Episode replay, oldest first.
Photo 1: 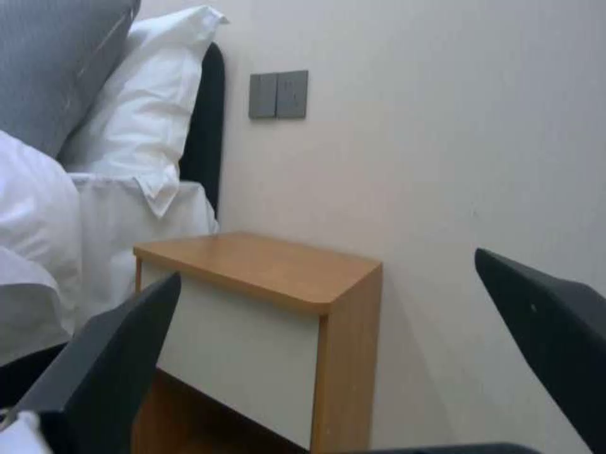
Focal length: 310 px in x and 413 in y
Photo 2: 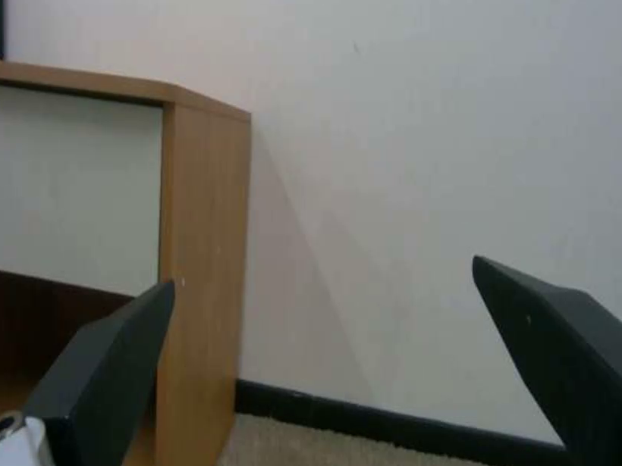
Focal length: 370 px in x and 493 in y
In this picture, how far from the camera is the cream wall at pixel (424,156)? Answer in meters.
0.670 metres

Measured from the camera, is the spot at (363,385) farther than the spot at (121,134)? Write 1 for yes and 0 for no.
1

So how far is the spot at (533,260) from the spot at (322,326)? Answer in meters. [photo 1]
0.447 metres

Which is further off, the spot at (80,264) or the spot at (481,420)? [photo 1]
the spot at (481,420)

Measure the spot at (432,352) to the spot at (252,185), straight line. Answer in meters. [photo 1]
0.560 metres

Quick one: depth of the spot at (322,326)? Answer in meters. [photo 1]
0.417 metres

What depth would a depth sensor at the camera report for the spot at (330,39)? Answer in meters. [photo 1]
0.752 metres

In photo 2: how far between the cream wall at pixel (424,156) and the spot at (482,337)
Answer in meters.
0.277 metres

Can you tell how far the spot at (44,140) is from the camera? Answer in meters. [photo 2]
0.371 metres

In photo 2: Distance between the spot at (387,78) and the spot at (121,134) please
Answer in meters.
0.461 metres

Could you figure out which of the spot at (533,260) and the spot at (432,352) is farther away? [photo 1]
the spot at (432,352)

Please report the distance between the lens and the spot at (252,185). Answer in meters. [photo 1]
0.877 metres

